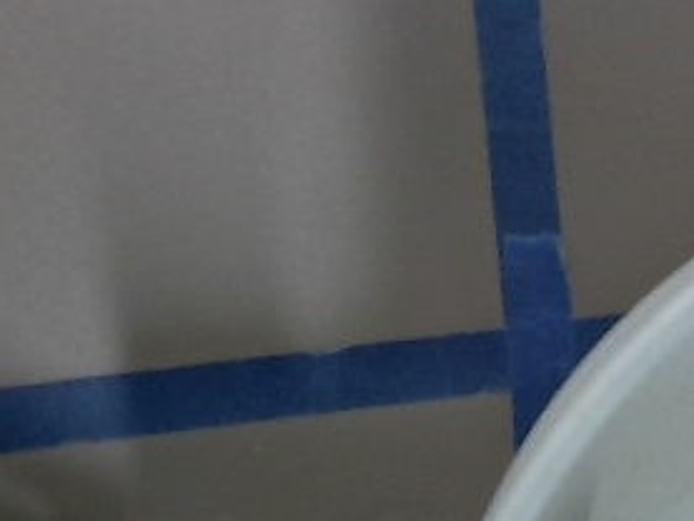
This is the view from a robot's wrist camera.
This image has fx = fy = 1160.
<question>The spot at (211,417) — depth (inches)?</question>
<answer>7.2 in</answer>
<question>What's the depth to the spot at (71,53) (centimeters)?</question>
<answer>17.6 cm</answer>
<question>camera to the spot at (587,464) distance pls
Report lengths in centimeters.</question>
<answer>16.8 cm</answer>
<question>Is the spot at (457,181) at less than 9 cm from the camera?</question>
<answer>nope</answer>
